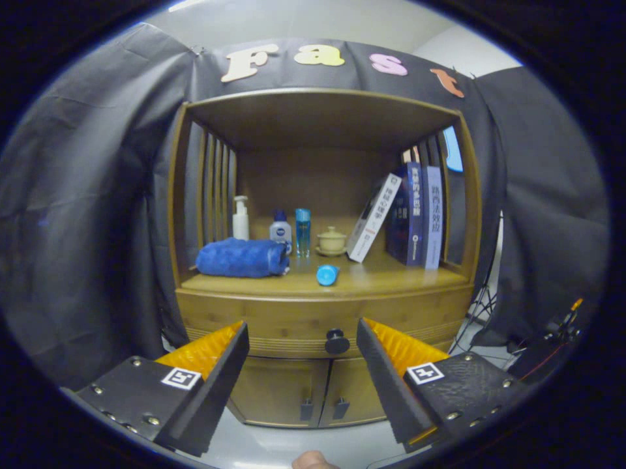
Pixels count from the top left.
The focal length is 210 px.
In this image, the depth of the small white bottle located at (280, 229) is roughly 616 millimetres.
The rolled blue towel located at (243, 257) is at a depth of 378 millimetres.
From the small lidded cup located at (330, 240) to the rolled blue towel located at (243, 257) it is 273 millimetres.
The white pump bottle located at (240, 219) appears at a camera distance of 568 millimetres.
Point (428, 367) appears at a camera distance of 67 millimetres.
Measured from the camera, the small lidded cup located at (330, 240) is 583 millimetres away.
